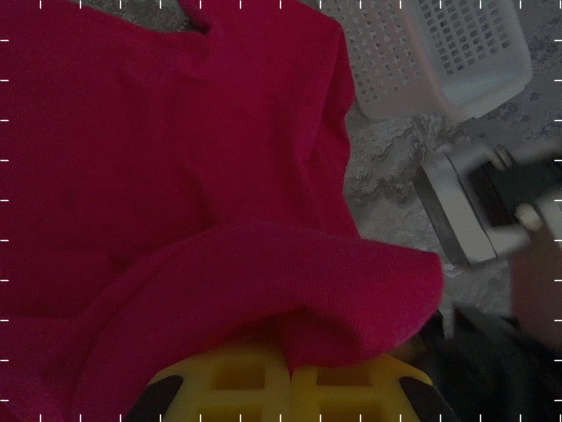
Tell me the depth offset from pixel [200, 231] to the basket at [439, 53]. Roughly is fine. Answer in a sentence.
The gap is 9 inches.
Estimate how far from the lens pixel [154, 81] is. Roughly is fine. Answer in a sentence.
The camera is 10 inches from pixel [154, 81].
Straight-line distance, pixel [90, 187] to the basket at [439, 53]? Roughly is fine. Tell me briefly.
Estimated: 19 inches.
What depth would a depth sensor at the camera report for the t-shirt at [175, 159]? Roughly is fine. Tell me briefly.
About 10 inches.
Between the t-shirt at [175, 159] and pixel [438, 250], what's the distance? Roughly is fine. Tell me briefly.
About 13 inches.
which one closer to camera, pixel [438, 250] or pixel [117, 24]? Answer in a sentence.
Pixel [117, 24] is the nearer one.
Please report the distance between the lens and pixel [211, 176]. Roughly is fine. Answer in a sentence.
The depth is 10 inches.
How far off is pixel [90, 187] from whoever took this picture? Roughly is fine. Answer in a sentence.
The depth is 8 inches.
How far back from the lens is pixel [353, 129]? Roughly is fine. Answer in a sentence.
That's 15 inches.
